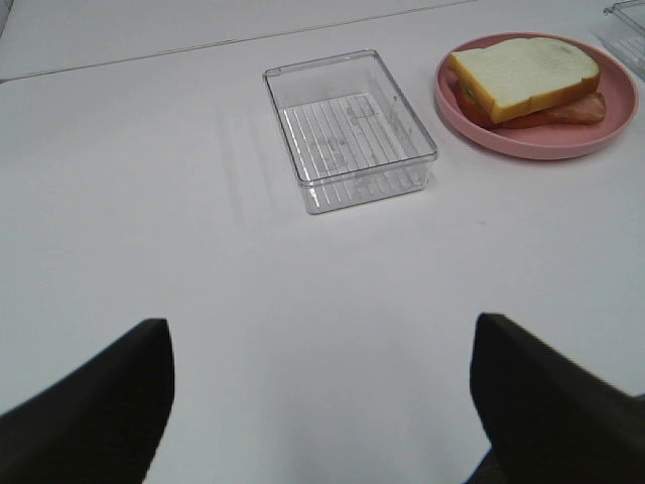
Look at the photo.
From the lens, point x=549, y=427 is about 9 centimetres away.
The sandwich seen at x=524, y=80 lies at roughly 52 centimetres from the camera.
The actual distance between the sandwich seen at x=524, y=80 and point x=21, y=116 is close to 57 centimetres.
